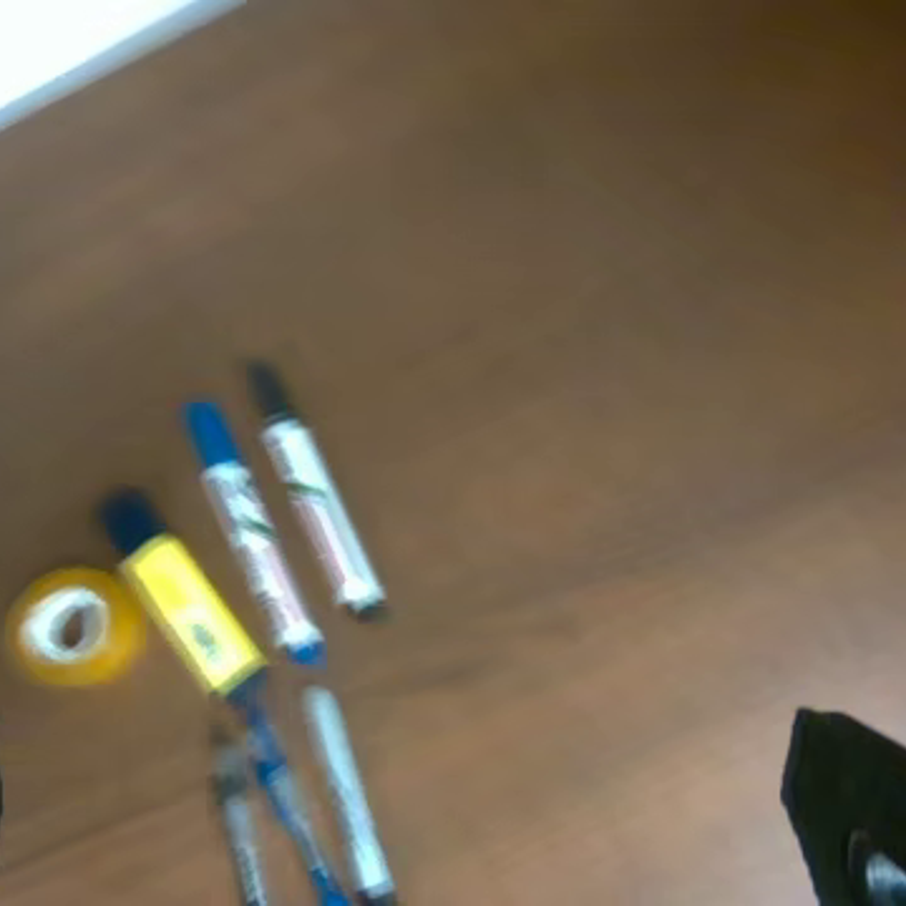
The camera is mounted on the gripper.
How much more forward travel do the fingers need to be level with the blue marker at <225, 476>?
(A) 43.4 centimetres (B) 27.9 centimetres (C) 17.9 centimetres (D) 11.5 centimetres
B

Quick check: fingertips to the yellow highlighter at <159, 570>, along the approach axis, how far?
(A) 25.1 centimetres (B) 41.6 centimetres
A

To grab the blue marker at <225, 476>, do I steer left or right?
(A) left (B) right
A

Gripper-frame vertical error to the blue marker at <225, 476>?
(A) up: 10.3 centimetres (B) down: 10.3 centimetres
B

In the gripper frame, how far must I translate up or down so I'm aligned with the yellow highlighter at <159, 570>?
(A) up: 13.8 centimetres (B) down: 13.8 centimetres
B

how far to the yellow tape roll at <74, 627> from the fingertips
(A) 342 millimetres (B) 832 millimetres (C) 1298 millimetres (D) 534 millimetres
A

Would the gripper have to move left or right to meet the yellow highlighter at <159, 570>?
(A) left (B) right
A

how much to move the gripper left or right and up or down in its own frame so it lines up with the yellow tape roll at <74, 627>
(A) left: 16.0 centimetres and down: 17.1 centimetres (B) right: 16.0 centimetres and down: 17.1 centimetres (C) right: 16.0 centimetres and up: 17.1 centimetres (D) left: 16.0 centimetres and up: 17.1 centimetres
A

